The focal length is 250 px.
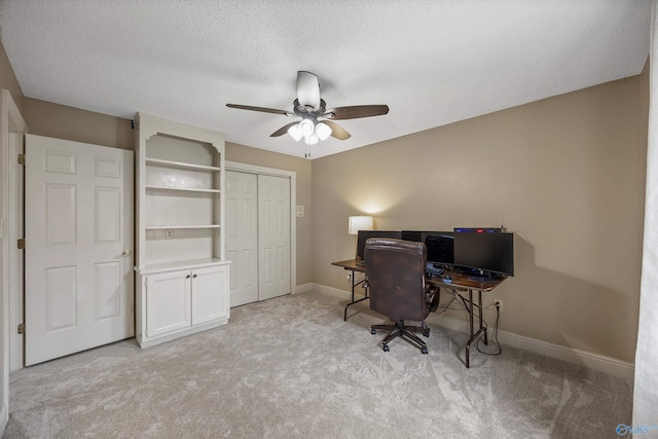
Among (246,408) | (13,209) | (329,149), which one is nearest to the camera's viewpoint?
(246,408)

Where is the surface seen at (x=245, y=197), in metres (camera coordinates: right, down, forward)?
(-1.27, -0.33, 3.84)

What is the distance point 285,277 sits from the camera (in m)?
4.29

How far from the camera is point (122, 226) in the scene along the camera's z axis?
8.72 feet

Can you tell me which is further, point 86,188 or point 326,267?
point 326,267

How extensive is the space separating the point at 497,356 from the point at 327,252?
2.66 metres

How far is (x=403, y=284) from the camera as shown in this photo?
2.35m

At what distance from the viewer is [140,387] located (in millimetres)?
1930

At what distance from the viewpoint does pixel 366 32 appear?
1.50 meters

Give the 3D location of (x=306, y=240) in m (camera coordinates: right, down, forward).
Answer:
(-0.40, 0.37, 4.59)

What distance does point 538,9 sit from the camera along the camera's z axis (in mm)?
1343

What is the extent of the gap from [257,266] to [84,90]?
108 inches

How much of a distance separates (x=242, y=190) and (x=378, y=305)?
2557 mm

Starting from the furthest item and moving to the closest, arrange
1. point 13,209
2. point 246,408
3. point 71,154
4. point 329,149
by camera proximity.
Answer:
point 329,149 → point 71,154 → point 13,209 → point 246,408

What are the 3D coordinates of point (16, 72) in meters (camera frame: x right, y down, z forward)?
(-2.34, -1.10, 1.90)

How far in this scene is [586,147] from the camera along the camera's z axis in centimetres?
217

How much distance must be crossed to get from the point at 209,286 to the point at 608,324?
3801 millimetres

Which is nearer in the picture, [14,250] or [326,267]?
[14,250]

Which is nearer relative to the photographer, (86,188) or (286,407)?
(286,407)

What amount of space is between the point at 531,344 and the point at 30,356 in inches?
178

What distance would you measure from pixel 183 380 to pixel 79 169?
2.19m

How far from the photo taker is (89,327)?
247cm

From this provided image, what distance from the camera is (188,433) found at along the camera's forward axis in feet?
4.98
